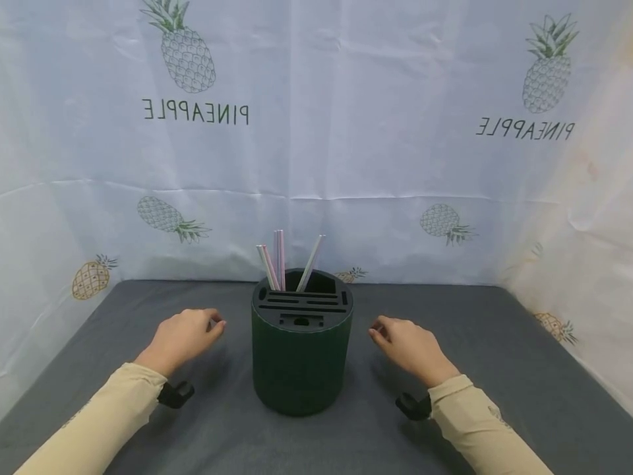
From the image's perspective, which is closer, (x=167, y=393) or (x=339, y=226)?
(x=167, y=393)

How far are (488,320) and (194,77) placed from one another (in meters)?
0.813

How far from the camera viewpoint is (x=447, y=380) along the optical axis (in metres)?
0.410

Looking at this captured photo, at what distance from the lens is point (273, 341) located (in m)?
0.455

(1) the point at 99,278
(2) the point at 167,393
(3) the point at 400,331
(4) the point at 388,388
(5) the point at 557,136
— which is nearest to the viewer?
(2) the point at 167,393

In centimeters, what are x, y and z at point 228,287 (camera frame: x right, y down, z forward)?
(-21.8, 13.7, 74.5)

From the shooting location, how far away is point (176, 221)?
25.01 inches

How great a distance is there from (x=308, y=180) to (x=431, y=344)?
37.2 cm

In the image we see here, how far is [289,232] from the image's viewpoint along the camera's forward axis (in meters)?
0.638

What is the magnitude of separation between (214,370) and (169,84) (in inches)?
21.90

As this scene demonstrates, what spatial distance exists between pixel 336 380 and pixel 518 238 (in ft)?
1.852

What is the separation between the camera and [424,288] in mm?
832

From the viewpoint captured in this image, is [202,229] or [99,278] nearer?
[202,229]

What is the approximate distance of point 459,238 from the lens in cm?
74.5

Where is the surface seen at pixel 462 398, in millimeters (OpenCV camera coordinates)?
(185, 227, 392)

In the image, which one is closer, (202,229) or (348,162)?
(348,162)

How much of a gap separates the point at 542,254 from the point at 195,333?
0.771m

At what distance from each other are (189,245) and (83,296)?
12.45 inches

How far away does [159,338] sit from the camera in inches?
16.55

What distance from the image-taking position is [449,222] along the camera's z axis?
2.348 feet

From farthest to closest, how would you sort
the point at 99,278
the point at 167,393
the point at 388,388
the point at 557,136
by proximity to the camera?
the point at 99,278 → the point at 557,136 → the point at 388,388 → the point at 167,393

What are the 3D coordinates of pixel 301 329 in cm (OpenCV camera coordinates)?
(-1.9, 13.1, 39.0)

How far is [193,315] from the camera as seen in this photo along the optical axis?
464 millimetres
